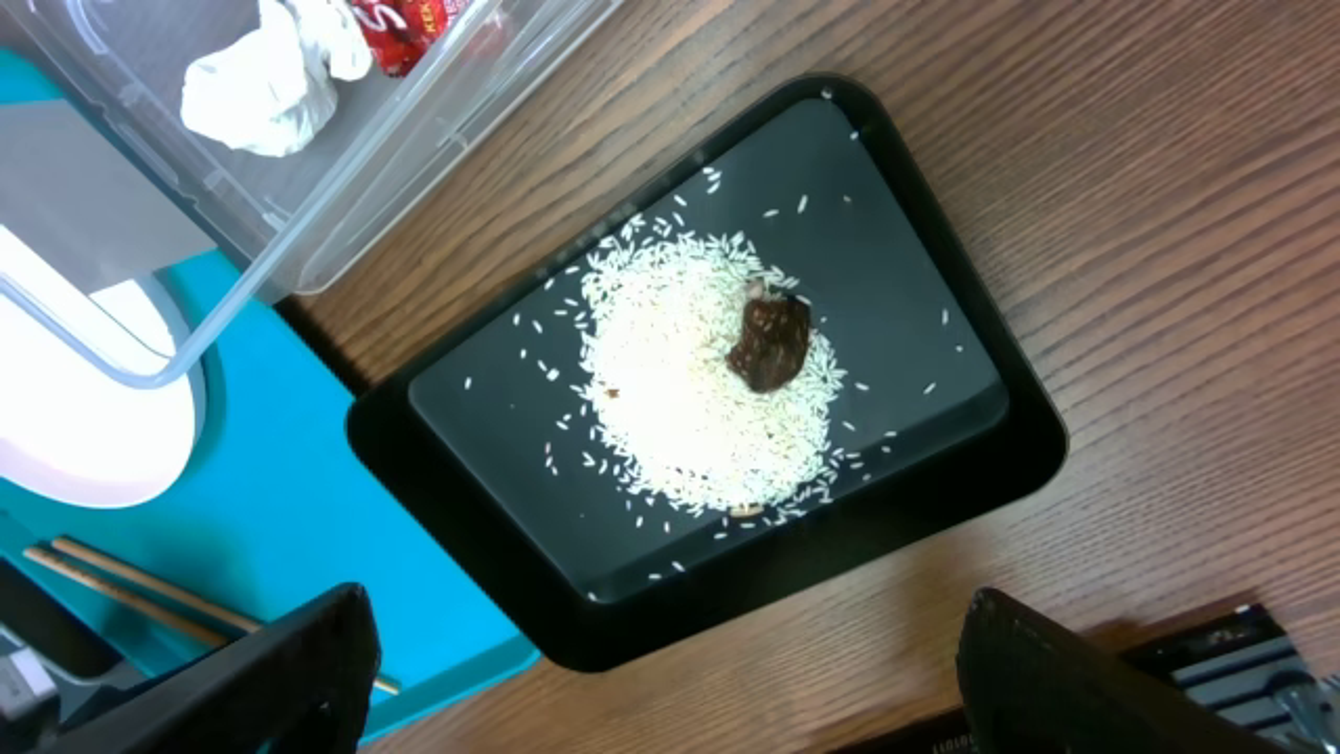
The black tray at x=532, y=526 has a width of 7.7 inches.
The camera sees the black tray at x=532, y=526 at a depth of 14.7 inches.
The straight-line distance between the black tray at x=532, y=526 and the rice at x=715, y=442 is 4.6 inches.
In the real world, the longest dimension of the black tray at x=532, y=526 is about 10.8 inches.
